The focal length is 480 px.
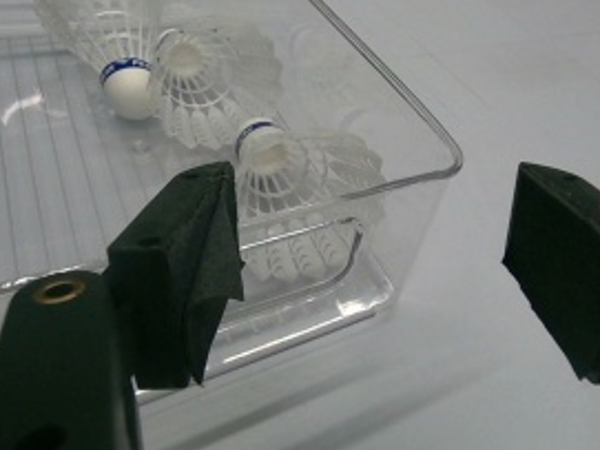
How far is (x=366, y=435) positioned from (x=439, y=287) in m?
0.07

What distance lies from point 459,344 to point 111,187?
0.17m

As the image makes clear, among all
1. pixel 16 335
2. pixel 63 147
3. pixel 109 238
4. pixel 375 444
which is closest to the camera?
pixel 16 335

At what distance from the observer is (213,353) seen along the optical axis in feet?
0.56

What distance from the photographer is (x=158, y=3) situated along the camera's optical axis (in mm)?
265

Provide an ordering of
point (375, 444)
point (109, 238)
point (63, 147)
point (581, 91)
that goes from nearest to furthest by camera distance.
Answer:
point (375, 444), point (109, 238), point (63, 147), point (581, 91)

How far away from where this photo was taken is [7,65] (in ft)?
0.92

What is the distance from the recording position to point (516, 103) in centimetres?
31.3

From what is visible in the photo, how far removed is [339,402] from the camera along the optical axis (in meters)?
0.17

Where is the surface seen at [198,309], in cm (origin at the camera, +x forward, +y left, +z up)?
(8.7, 1.8, -1.5)

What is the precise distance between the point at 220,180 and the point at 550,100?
303 mm

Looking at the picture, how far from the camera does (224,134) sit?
24.9cm

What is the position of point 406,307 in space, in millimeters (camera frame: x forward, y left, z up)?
(194, -44, -34)

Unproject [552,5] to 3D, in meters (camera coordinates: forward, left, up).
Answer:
(0.443, -0.245, 0.214)

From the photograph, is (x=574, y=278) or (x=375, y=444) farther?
(x=375, y=444)

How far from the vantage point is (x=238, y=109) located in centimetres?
25.3

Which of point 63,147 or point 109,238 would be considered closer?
point 109,238

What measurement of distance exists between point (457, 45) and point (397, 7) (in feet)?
0.22

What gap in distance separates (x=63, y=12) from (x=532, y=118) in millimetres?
275

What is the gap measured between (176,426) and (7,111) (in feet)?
0.61

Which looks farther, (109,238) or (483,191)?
(483,191)

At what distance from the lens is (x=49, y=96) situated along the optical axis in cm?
26.6

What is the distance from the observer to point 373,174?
178 mm
